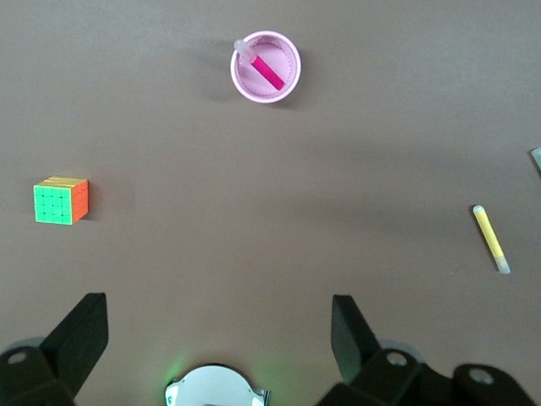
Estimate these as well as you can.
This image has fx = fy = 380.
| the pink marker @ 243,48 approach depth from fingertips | 0.324 m |
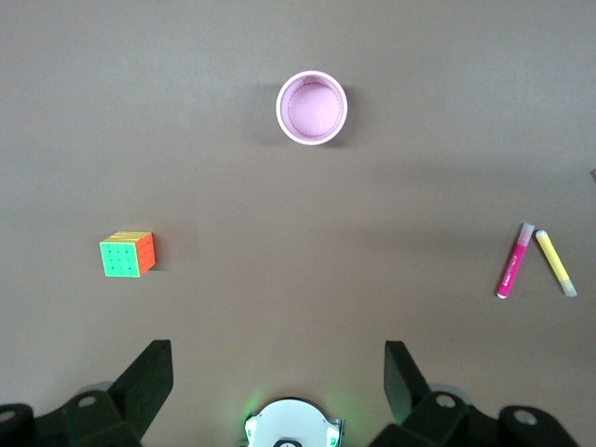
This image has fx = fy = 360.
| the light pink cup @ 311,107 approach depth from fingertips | 0.394 m |
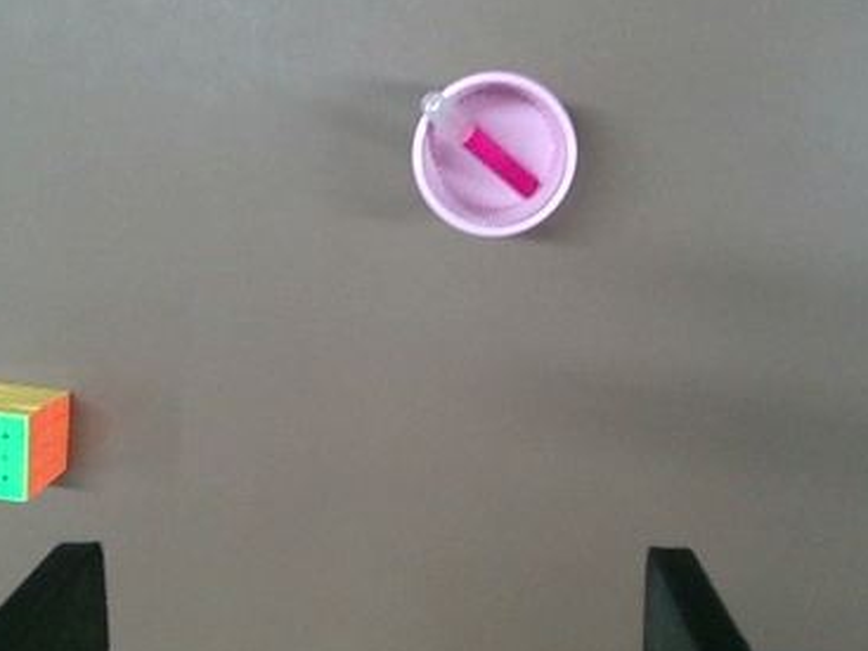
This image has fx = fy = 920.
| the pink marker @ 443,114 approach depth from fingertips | 0.338 m |
